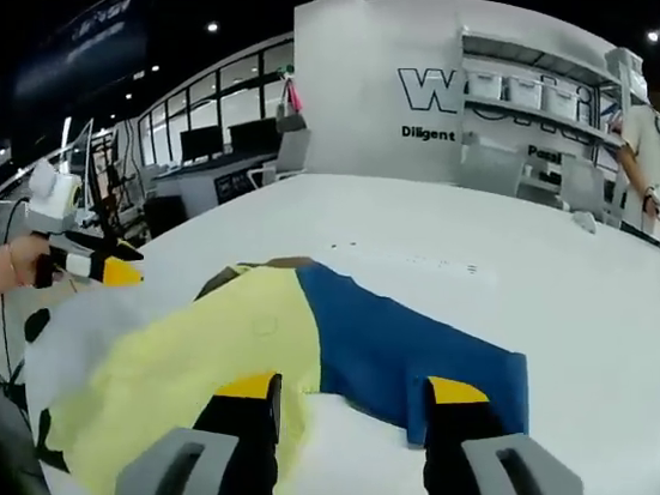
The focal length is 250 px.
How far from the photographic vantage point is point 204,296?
1.019 feet

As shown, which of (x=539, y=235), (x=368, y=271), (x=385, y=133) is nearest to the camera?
(x=368, y=271)

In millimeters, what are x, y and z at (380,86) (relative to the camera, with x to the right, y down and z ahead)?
(473, -1622, 2133)

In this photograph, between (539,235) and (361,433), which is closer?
(361,433)

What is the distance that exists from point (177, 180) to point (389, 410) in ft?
8.31

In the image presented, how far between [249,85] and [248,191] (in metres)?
2.26

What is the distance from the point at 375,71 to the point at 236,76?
2.46m

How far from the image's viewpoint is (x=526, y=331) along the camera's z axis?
21.3cm

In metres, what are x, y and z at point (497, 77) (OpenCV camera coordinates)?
(1.200, -1.299, 1.243)

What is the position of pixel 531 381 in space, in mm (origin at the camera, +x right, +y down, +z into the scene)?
(190, 125, 157)

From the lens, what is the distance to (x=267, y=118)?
3238 millimetres

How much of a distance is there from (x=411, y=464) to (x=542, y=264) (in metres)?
0.40

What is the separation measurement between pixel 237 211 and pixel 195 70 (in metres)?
4.48

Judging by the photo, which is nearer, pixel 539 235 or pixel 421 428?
pixel 421 428

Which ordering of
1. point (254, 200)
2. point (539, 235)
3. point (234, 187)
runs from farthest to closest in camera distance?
point (234, 187) > point (254, 200) > point (539, 235)

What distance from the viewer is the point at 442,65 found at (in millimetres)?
1794

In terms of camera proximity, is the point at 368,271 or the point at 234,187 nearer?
the point at 368,271

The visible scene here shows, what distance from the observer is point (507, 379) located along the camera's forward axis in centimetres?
15.8

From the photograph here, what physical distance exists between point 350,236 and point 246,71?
404.9 centimetres

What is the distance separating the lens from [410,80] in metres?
2.00

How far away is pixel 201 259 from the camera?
425 mm

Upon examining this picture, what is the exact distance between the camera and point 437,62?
180.3cm

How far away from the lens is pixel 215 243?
1.569 ft
